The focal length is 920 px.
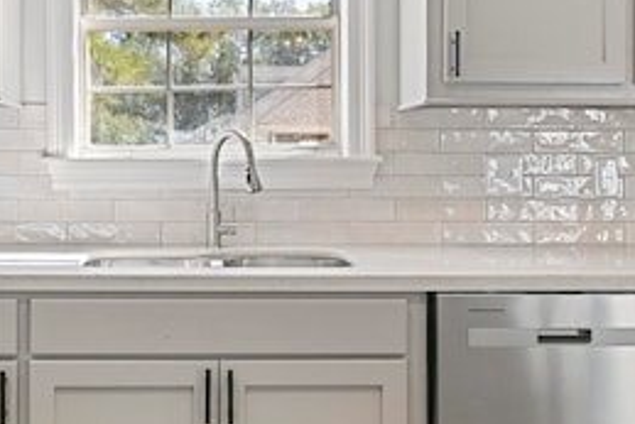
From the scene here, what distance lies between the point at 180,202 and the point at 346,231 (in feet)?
1.65

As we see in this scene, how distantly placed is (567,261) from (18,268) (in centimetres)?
134

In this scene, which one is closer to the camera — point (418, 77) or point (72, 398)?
point (72, 398)

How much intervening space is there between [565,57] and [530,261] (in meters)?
0.54

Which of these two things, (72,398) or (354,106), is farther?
(354,106)

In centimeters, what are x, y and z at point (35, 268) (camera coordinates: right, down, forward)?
(-64, 13, 205)

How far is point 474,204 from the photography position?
2.83m

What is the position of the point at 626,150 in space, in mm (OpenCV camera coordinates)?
(912, -185, 2884)

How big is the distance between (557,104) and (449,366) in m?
0.82

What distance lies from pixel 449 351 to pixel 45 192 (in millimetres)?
1282

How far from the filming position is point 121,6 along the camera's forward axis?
2803mm

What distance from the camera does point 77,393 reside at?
2020 mm

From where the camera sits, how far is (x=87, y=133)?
2771mm

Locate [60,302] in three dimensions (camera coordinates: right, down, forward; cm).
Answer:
(-57, 20, 201)

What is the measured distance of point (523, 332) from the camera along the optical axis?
2.12m

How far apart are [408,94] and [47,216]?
1106mm

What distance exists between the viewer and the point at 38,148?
266 centimetres

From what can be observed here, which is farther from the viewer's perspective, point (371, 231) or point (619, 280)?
point (371, 231)

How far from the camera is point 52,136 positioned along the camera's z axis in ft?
8.75

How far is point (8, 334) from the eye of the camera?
6.56 ft

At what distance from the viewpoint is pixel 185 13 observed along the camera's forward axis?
2.83 m
